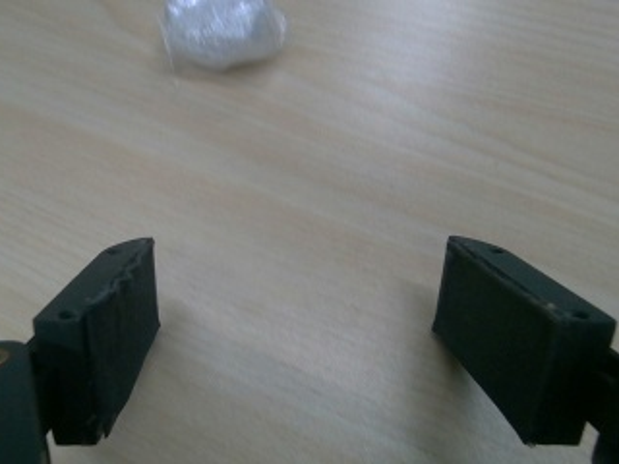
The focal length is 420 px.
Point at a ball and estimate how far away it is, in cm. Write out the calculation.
Pixel: (223, 33)
Edge pixels: (163, 35), (285, 35)
Span in pixels = 285 − 163 = 122 px
True span ≈ 4.7 cm
Depth = focal length × true span ÷ span in pixels = 420 × 4.7 ÷ 122 = 16.2 cm
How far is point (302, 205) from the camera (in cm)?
12.8
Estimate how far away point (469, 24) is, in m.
0.169
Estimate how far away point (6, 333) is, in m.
0.110
